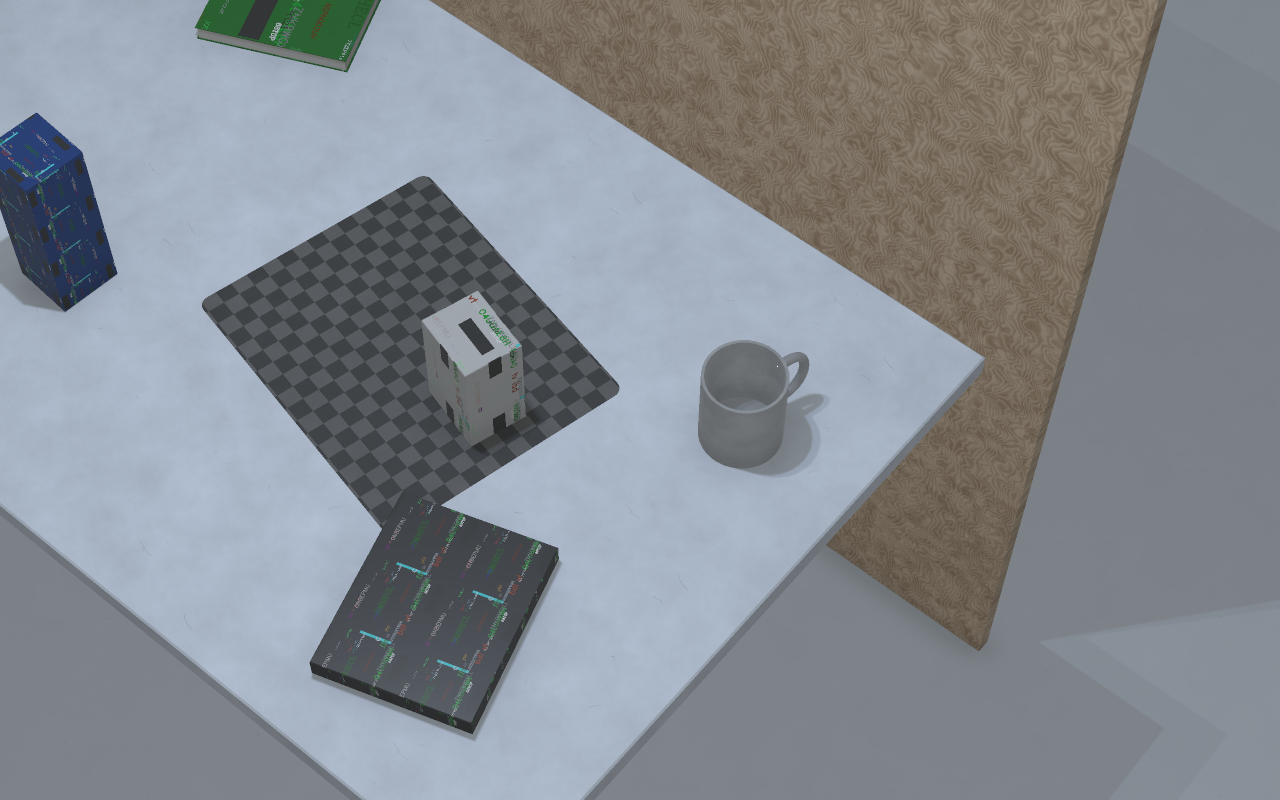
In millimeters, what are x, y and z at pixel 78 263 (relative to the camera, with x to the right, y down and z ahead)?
(-558, -136, 2363)

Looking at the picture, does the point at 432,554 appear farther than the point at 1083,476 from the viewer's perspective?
No

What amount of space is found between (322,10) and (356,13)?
3.8cm

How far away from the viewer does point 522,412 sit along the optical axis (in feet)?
7.619

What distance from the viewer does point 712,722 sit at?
3109 mm

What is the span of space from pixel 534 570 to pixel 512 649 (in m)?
0.078

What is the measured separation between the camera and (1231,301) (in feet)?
11.464

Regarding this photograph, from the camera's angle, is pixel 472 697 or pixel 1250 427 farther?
pixel 1250 427

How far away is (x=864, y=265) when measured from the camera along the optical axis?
2.731 m

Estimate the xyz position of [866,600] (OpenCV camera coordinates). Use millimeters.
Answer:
(306, 271, 3212)

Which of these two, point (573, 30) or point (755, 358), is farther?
point (573, 30)

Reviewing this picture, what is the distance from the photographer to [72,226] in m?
2.320

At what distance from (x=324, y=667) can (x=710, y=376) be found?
46.1cm

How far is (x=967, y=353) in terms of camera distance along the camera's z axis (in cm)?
237.9

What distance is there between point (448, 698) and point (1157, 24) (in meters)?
0.888

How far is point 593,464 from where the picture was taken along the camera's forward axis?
90.66 inches

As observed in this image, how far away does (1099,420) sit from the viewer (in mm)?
3376

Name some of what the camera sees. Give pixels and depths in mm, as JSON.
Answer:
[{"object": "box", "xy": [474, 367], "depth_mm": 2216}]
